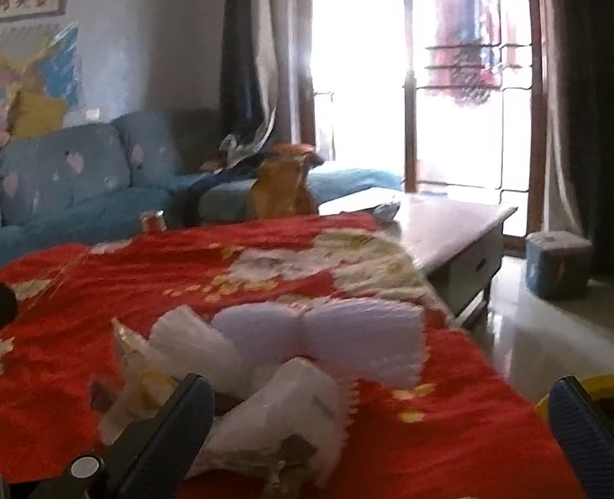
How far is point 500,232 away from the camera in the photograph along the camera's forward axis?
4.800ft

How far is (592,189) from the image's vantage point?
1.545 m

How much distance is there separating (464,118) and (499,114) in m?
0.218

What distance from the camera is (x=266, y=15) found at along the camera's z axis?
2599 mm

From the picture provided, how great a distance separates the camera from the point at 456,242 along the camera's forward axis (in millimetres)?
1138

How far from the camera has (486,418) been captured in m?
0.253

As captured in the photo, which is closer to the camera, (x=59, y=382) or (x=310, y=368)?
(x=310, y=368)

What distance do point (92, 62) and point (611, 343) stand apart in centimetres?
355.6

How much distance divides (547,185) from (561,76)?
558 millimetres

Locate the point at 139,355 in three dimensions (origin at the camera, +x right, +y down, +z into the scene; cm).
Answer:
(-11.5, 6.8, 25.5)

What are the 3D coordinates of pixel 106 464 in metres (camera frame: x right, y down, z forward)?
(-0.044, 0.043, 0.071)

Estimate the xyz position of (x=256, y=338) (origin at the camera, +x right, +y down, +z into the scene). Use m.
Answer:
(-0.034, 0.058, 0.267)

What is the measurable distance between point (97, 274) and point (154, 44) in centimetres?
300.0

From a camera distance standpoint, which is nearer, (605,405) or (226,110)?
(605,405)

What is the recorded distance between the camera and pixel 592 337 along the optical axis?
1.255 m

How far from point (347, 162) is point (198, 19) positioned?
1.941 m

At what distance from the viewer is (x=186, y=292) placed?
52.6 cm

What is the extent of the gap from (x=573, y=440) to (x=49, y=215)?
8.447 feet

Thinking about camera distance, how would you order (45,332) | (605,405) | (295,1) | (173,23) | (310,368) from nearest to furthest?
(310,368) < (605,405) < (45,332) < (295,1) < (173,23)

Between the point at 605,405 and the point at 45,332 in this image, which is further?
the point at 45,332

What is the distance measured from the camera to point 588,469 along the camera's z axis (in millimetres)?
68

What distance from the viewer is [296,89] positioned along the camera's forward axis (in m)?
2.798

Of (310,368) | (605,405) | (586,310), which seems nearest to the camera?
(310,368)
